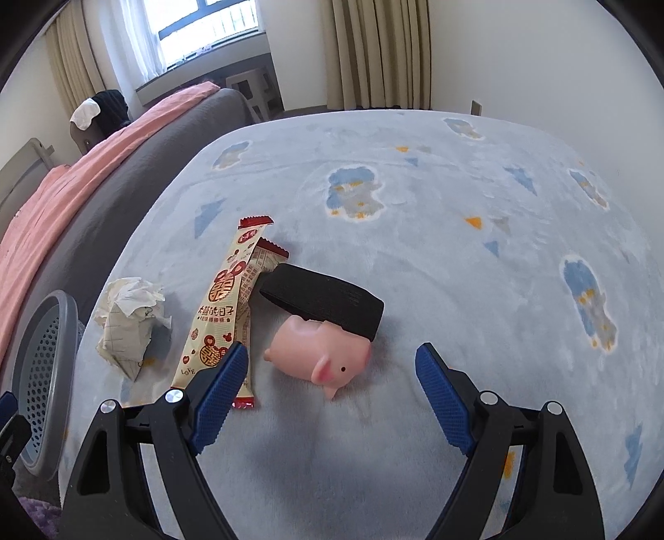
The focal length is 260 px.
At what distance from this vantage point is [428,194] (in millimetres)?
204

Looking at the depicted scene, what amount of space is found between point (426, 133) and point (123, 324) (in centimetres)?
37.2

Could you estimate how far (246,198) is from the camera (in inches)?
9.21

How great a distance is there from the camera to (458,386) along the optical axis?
0.078 metres

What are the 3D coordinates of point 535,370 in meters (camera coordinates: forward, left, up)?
(0.106, -0.118, -0.054)

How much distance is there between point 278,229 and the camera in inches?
7.86

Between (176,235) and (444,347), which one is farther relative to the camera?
(176,235)

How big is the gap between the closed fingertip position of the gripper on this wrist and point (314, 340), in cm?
2.4

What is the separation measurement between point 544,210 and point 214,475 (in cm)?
33.3

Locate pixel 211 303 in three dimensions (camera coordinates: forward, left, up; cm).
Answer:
(13.0, 6.7, -1.4)

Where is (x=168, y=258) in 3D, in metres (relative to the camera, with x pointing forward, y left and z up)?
(0.201, 0.152, 0.019)

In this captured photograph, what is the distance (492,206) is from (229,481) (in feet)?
0.904

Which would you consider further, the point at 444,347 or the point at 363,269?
the point at 363,269

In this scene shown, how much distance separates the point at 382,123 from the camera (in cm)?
31.1

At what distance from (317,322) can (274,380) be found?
45mm

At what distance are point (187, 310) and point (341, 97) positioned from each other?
1.751 metres

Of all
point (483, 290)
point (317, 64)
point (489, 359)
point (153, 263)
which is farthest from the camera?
point (317, 64)

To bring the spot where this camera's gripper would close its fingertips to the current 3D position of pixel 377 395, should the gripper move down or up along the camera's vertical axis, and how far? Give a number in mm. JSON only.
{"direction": "down", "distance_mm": 23}

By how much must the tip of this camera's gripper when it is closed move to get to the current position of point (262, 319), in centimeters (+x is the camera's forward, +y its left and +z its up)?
(2.3, 4.5, 1.1)

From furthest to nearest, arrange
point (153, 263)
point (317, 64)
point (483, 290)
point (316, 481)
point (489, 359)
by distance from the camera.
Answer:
point (317, 64) > point (153, 263) > point (483, 290) > point (489, 359) > point (316, 481)

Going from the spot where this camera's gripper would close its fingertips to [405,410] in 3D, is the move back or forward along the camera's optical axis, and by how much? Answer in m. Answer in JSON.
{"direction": "back", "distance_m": 0.019}

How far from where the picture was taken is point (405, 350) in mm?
130

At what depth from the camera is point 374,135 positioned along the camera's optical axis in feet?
0.944

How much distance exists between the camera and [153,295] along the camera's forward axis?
0.141 m

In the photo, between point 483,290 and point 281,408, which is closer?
point 281,408

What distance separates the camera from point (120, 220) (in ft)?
1.260

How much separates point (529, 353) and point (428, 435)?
7.7 centimetres
